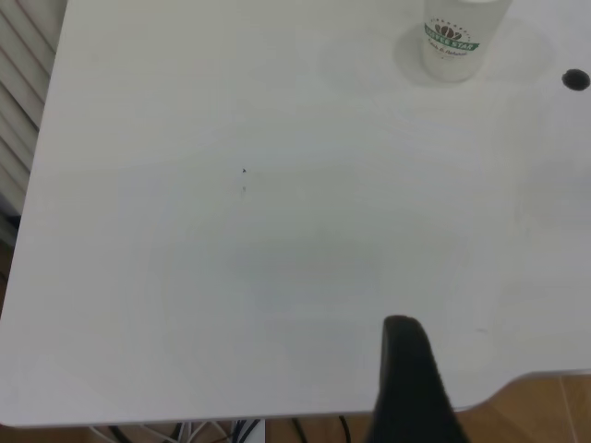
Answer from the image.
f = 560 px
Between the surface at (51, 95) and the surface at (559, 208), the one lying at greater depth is the surface at (51, 95).
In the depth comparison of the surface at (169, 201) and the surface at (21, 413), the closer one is the surface at (21, 413).
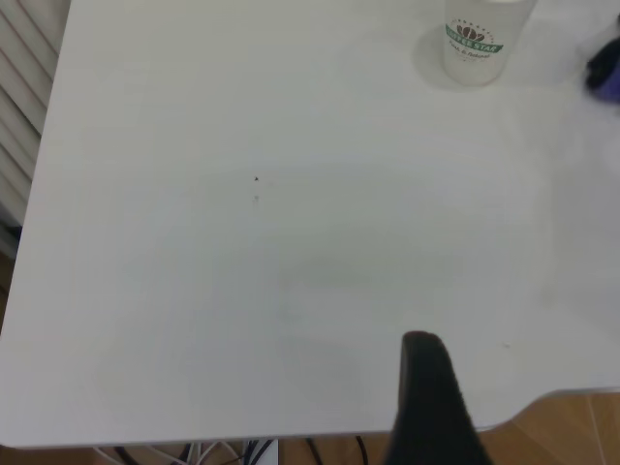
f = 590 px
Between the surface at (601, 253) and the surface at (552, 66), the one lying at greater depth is the surface at (552, 66).
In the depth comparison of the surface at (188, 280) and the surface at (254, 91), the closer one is the surface at (188, 280).
